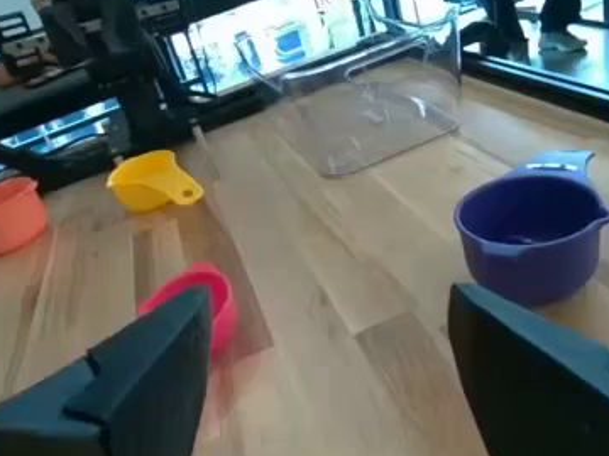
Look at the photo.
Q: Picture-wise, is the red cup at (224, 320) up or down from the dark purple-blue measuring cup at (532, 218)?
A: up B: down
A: B
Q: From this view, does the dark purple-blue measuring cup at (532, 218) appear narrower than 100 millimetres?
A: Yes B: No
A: A
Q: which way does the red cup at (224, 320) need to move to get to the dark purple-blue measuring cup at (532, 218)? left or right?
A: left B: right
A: B
